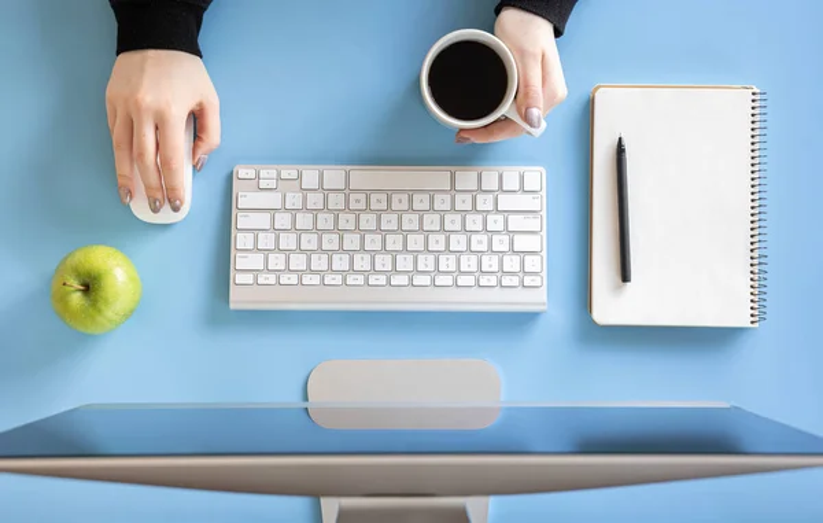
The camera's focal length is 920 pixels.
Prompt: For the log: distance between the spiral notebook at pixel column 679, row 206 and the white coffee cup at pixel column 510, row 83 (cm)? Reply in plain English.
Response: ~19.8 cm

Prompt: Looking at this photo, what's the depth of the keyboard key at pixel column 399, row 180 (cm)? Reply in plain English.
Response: Close to 82.2 cm.

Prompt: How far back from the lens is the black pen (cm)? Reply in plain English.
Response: It's about 81.5 cm away.

